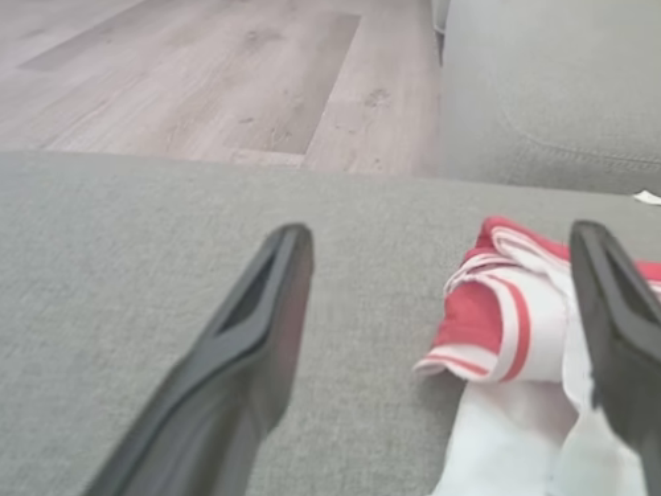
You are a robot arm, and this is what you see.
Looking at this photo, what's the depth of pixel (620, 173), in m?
0.551
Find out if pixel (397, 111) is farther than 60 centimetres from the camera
yes
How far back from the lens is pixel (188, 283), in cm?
29.4
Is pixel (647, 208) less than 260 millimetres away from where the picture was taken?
no
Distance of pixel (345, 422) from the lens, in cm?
22.5
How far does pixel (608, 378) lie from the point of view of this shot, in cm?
8.2
